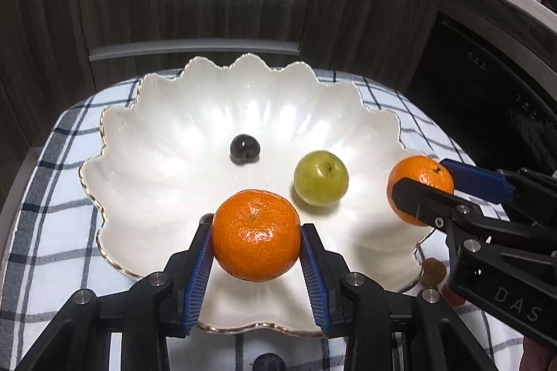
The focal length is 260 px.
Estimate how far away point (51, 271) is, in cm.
15.4
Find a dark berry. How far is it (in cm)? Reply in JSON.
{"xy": [268, 366], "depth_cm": 13.0}
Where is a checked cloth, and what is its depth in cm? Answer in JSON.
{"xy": [47, 215], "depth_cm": 18.6}
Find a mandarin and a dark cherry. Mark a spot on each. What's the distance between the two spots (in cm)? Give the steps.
Mandarin: at (256, 235), depth ~ 10.4 cm
Dark cherry: at (244, 147), depth ~ 24.6 cm
Offset across the image ~ 4.6 cm
Depth offset = 24.6 - 10.4 = 14.2 cm
Straight-line distance = sqrt(offset across the image**2 + depth offset**2) = sqrt(4.6**2 + 14.2**2) = 14.9 cm
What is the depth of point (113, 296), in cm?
6.9
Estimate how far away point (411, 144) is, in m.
0.318
